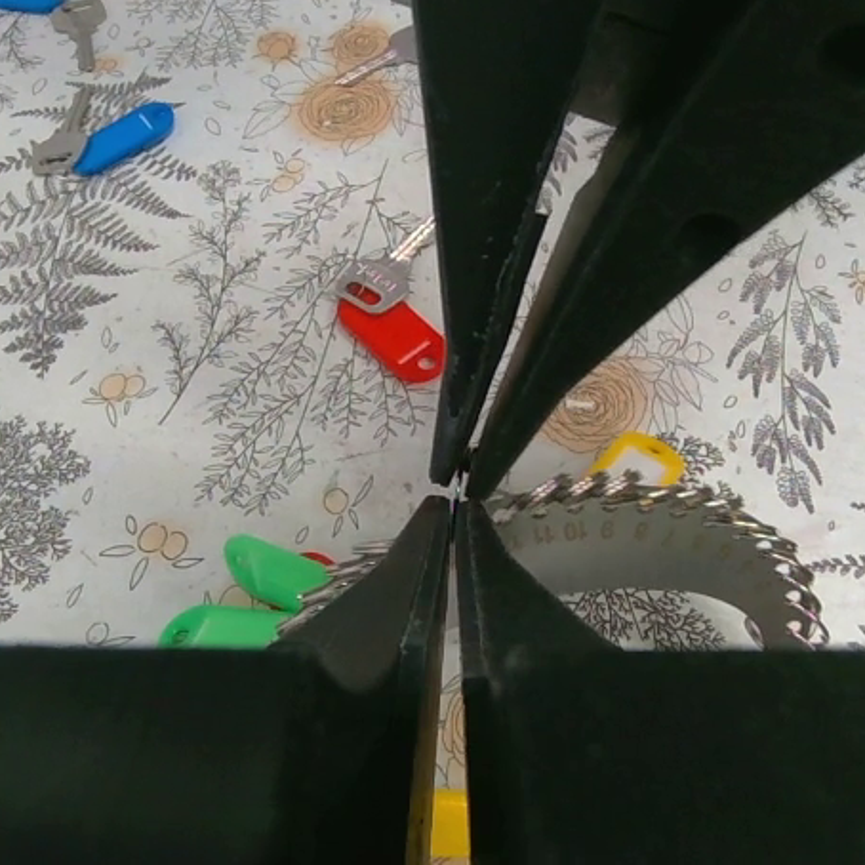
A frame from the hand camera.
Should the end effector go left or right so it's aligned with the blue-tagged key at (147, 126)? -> left
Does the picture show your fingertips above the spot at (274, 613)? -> yes
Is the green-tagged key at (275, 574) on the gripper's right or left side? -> left
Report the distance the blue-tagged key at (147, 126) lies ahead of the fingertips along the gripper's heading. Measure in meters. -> about 0.211 meters
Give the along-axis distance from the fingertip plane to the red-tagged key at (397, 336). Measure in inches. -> about 4.1 inches
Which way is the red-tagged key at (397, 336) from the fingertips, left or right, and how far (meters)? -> 0.020 meters left
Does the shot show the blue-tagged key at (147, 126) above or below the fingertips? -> above
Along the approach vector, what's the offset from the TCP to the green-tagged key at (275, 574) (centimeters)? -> about 1.7 centimeters
